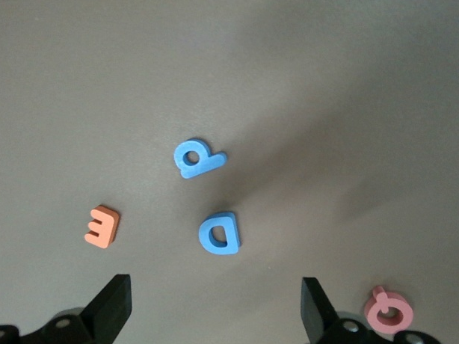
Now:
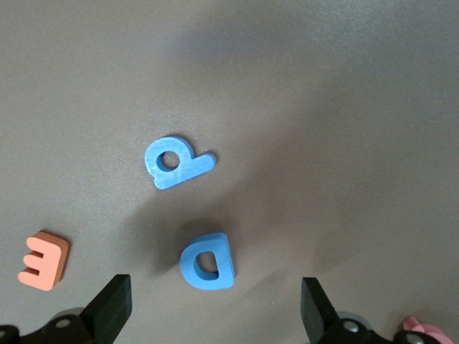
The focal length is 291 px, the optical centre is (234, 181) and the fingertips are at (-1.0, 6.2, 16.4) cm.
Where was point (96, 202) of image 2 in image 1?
[139, 186]
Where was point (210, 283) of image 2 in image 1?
[220, 249]
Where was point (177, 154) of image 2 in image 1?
[198, 153]
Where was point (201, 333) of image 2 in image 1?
[214, 288]
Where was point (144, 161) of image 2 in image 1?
[174, 157]
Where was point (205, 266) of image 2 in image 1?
[217, 236]
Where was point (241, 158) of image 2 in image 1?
[247, 156]
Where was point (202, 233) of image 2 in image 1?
[215, 212]
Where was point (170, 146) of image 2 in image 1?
[192, 147]
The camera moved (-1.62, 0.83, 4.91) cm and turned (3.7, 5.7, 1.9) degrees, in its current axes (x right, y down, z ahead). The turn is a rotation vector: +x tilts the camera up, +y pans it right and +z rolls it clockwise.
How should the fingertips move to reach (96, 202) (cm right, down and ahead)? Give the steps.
In image 1: (139, 186)
Lens distortion: small
With the camera's turn undone = (139, 186) rotated by (-3.7, -5.7, -1.9) degrees = (106, 209)
Disparity in x = 106 - 96 = 10 px
Pixels from centre = 106 - 234 = -128 px
Depth = (focal length × move right - pixels from centre × move ahead) / disparity = (291 × (-1.62) - (-128) × 4.91) / 10 = (-471.42 - (-628.48)) / 10 = 157.06 / 10 = 15.7 cm
Right of the camera = (x - centre x) × depth / focal length = (96 - 234) × 15.7 / 291 = -7.4 cm
Down from the camera = (y - centre y) × depth / focal length = (202 - 181) × 15.7 / 291 = 1.1 cm
From the fingertips = (right, down, depth) - fingertips = (-7.4, 1.1, 15.7) - (-1.0, 6.2, 16.4) = (-6.4, -5.1, -0.7) cm
Is that point where the fingertips would close? no
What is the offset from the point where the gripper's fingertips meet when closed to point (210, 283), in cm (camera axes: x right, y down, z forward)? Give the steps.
In image 1: (220, 249)
Lens distortion: small
With the camera's turn undone = (220, 249) rotated by (-3.7, -5.7, -1.9) degrees = (193, 271)
Disparity in x = 193 - 210 = -17 px
Pixels from centre = 193 - 234 = -41 px
Depth = (focal length × move right - pixels from centre × move ahead) / disparity = (291 × (-1.62) - (-41) × 4.91) / (-17) = (-471.42 - (-201.31)) / (-17) = -270.11 / (-17) = 15.9 cm
Right of the camera = (x - centre x) × depth / focal length = (210 - 234) × 15.9 / 291 = -1.3 cm
Down from the camera = (y - centre y) × depth / focal length = (283 - 181) × 15.9 / 291 = 5.6 cm
From the fingertips = (right, down, depth) - fingertips = (-1.3, 5.6, 15.9) - (-1.0, 6.2, 16.4) = (-0.3, -0.6, -0.5) cm
Is that point where the fingertips would close? yes
